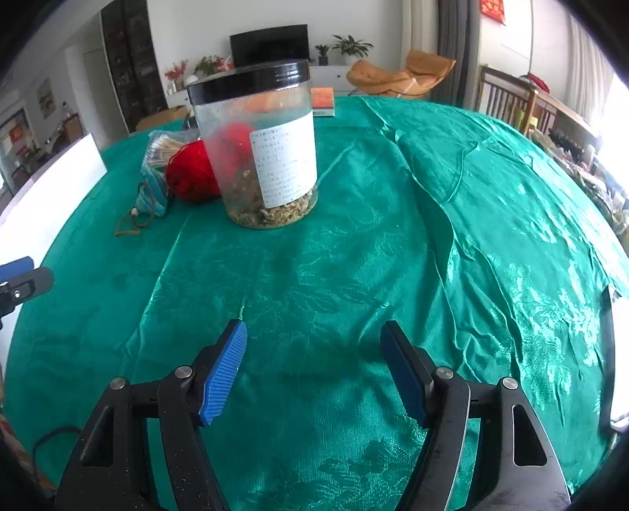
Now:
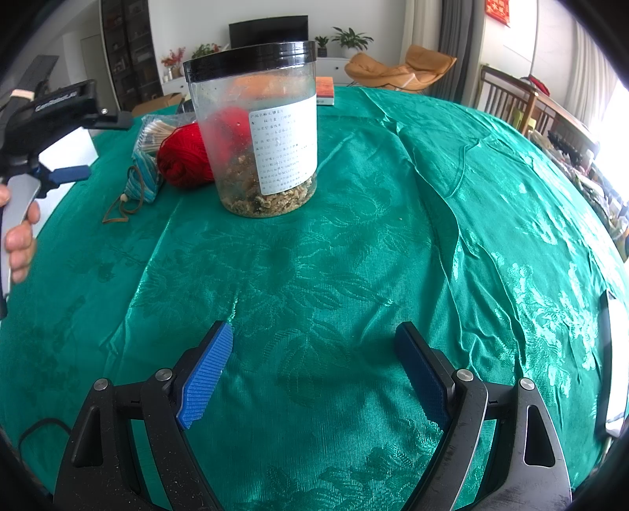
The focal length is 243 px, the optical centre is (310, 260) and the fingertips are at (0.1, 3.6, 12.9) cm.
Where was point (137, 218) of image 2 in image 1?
[148, 231]
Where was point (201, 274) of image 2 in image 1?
[211, 282]
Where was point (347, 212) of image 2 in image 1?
[346, 221]
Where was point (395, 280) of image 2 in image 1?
[391, 283]
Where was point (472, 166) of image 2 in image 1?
[470, 170]
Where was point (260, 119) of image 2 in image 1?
[260, 138]
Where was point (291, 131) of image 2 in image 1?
[290, 148]
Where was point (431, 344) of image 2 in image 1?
[424, 343]
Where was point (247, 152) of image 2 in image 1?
[250, 168]
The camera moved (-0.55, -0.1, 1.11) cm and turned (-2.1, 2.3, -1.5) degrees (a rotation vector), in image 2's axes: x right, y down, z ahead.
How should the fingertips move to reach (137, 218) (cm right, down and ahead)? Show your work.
Same point in image 1: (148, 231)
Lens distortion: too large to triangulate
Depth ≈ 18.2 cm
Right of the camera ≈ -16.2 cm
Down from the camera ≈ -3.9 cm
Offset = (right, down, depth) - fingertips = (-16.2, -3.9, 18.2) - (0.1, 3.6, 12.9) = (-16.3, -7.5, 5.3) cm
Between the fingers? no
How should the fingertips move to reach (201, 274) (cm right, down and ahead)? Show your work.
Same point in image 1: (211, 282)
Lens distortion: small
Corrected for the turn = (211, 282) rotated by (2.1, -2.3, 1.5) degrees = (199, 271)
Disparity in y = 271 - 274 = -3 px, too small to triangulate
Depth ≈ 14.3 cm
Right of the camera ≈ -6.9 cm
Down from the camera ≈ 0.9 cm
Offset = (right, down, depth) - fingertips = (-6.9, 0.9, 14.3) - (0.1, 3.6, 12.9) = (-7.0, -2.7, 1.4) cm
Between the fingers? no
